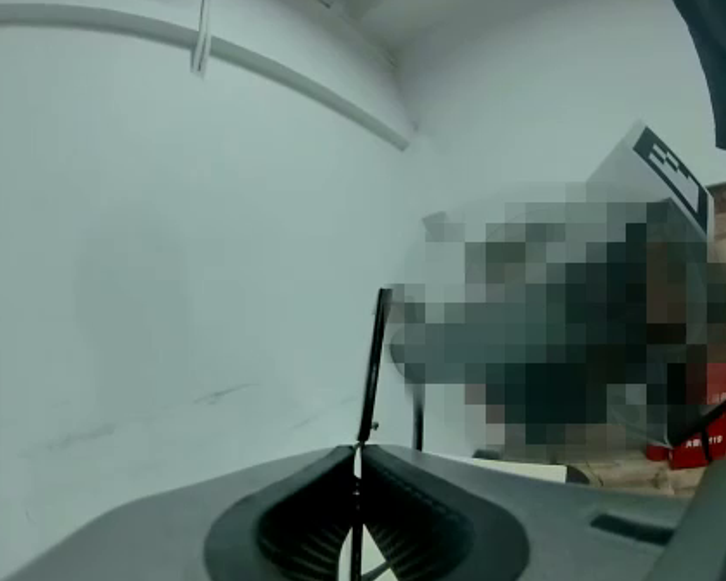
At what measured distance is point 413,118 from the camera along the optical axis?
170.9cm

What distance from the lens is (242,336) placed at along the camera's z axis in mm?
589

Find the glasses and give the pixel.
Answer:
(374, 362)

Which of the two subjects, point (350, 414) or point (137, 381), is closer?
point (137, 381)

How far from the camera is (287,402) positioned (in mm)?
634

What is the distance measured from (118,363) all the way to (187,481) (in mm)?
284

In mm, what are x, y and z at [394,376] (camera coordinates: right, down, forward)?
(128, 335, 985)

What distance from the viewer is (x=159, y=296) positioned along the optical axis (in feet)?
1.523

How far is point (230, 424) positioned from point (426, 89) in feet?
7.358

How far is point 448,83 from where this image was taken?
1567 millimetres

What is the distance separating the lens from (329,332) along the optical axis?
31.57 inches

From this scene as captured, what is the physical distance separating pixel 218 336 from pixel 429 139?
1.768m

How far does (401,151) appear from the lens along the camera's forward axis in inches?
63.17

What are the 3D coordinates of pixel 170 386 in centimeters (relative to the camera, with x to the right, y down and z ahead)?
(-39.7, 19.0, 43.6)

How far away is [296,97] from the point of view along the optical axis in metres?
0.947

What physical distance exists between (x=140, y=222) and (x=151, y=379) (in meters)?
0.338

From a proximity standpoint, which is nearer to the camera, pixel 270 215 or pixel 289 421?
pixel 289 421

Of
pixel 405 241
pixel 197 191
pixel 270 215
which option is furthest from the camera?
pixel 405 241
